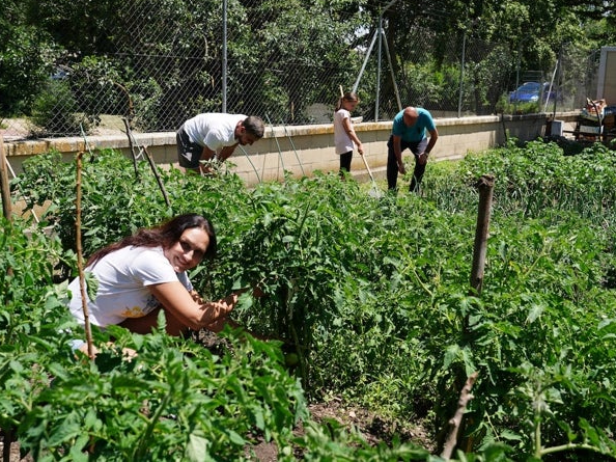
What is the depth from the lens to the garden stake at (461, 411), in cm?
171.8
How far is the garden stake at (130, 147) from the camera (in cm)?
464.1
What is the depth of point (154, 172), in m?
4.023
